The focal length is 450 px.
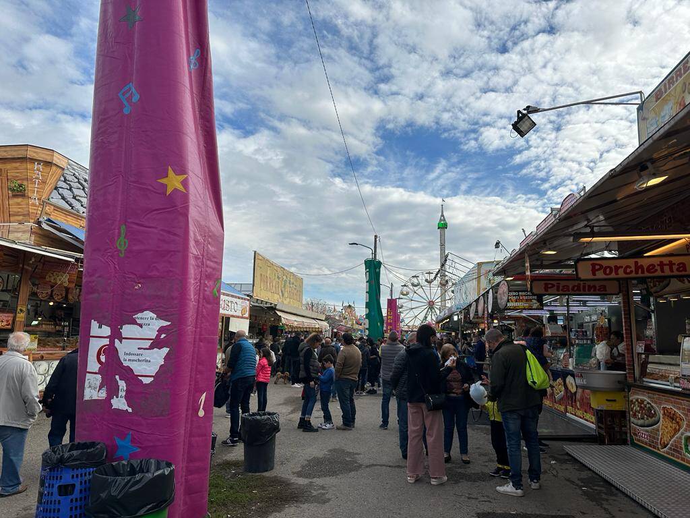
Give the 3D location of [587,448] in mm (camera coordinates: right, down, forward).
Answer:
(3658, 2857, 6816)

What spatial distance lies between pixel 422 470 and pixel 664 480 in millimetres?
2790

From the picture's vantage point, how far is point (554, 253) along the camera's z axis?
7883 millimetres

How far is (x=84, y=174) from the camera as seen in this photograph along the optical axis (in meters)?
14.5

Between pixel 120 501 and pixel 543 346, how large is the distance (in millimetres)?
7104

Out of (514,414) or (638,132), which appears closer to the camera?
(514,414)

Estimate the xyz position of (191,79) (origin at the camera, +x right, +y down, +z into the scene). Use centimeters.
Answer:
(-149, -173, 437)

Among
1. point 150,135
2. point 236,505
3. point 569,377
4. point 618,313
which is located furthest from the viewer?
point 618,313

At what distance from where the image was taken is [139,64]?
4090 millimetres

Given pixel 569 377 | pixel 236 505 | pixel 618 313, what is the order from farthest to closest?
pixel 618 313, pixel 569 377, pixel 236 505

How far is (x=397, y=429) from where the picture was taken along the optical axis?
8.98 m

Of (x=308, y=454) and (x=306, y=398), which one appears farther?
(x=306, y=398)

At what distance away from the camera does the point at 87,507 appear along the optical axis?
2.90 meters

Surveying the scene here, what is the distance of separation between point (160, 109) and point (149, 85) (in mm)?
243

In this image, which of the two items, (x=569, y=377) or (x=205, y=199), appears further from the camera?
(x=569, y=377)

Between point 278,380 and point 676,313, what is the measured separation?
1309 cm

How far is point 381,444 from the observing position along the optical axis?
771 cm

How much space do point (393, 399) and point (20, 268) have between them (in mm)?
10417

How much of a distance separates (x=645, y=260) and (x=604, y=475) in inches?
120

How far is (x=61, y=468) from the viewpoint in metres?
3.14

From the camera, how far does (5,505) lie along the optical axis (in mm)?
4684

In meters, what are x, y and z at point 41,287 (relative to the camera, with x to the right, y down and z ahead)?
(-7.23, 0.68, 10.77)

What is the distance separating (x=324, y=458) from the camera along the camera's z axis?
6.73 meters
